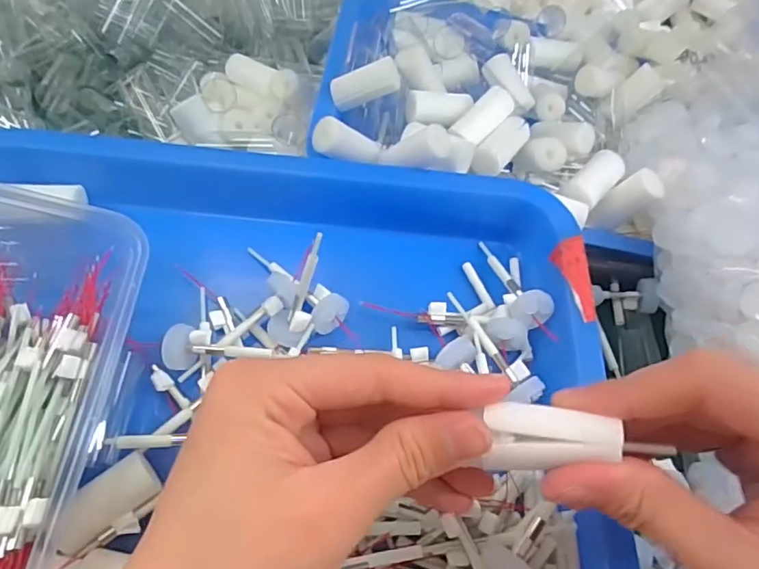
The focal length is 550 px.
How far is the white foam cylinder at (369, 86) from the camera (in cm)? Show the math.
Edge pixels: (331, 97), (398, 70)
Actual size ≈ 4.4 cm
Apparent size = √((398 - 331)² + (97 - 70)²) = 72 px
Distance from the camera = focal length × actual size / apparent size = 550 × 4.4 / 72 = 33.6 cm
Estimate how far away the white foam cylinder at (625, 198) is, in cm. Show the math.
Edge pixels: (587, 226), (659, 177)
Actual size ≈ 5.0 cm
Apparent size = √((659 - 587)² + (226 - 177)²) = 87 px
Distance from the camera = focal length × actual size / apparent size = 550 × 5.0 / 87 = 31.6 cm
